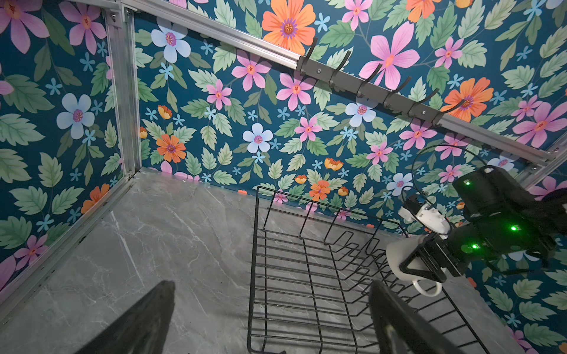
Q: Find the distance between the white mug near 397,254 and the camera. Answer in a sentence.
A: Looking through the camera, the white mug near 397,254 is about 17 inches away.
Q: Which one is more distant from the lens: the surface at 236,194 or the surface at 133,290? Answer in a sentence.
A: Looking at the surface at 236,194 and the surface at 133,290, the one further back is the surface at 236,194.
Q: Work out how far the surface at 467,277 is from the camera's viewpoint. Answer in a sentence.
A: The picture puts the surface at 467,277 at a depth of 29 inches.
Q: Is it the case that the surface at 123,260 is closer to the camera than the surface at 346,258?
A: Yes.
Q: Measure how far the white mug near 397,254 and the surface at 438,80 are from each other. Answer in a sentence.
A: The distance of the white mug near 397,254 from the surface at 438,80 is about 16 inches.
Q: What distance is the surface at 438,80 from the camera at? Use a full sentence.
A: The distance from the camera to the surface at 438,80 comes out to 20 inches.
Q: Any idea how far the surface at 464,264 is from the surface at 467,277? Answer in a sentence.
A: Going straight from the surface at 464,264 to the surface at 467,277 covers 22 inches.
